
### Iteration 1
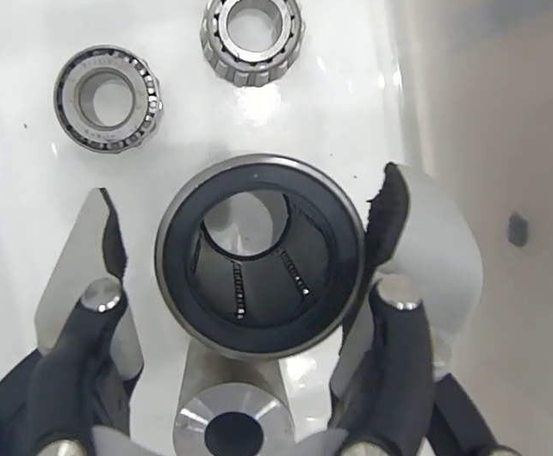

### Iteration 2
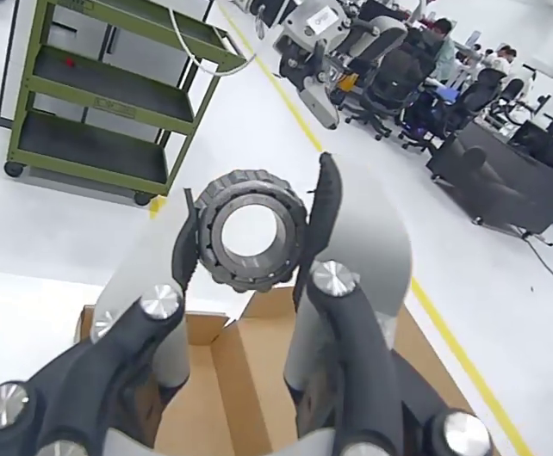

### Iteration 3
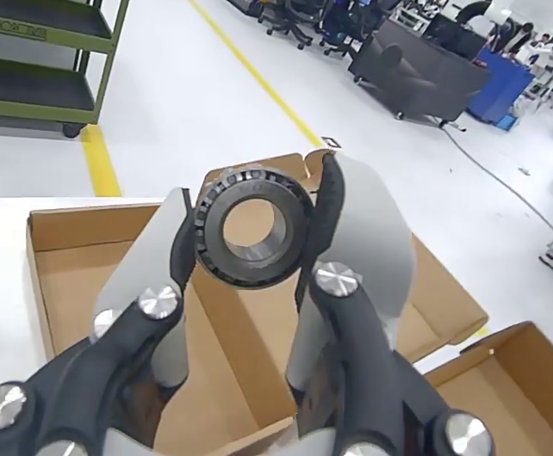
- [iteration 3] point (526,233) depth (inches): 113
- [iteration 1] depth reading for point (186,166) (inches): 6
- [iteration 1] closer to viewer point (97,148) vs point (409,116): point (97,148)
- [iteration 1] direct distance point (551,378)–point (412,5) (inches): 5
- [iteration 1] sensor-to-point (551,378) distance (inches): 5
